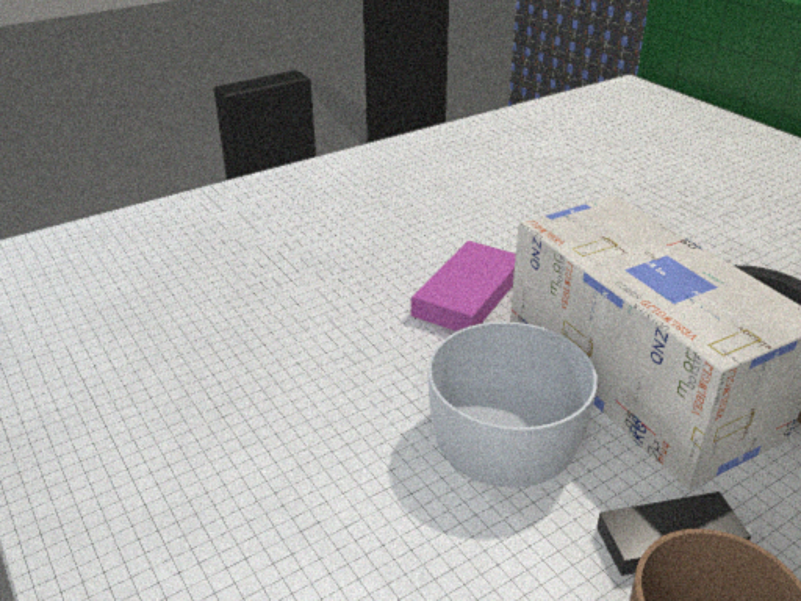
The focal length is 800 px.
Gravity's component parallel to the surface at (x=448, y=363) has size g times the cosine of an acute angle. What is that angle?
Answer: 4 deg.
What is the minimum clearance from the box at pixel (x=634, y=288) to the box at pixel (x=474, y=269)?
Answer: 2.1 centimetres.
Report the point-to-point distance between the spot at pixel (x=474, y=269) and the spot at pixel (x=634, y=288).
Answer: 18.1 centimetres.
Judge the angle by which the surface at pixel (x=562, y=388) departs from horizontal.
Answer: 81 deg.
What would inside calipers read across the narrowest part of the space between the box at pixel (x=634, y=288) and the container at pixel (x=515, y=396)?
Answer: 1.7 centimetres.
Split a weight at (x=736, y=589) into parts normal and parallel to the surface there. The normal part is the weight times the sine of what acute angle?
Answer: 1 deg.
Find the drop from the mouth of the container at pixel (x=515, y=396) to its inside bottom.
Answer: 5.0 centimetres.
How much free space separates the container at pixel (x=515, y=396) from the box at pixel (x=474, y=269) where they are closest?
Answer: 5.8 centimetres.
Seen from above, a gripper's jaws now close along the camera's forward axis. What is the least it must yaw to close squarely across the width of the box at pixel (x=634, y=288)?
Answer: 61 deg.
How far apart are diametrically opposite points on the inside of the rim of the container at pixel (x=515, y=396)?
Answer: 10.1 centimetres.
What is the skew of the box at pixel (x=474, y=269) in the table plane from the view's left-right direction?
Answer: 60 deg.
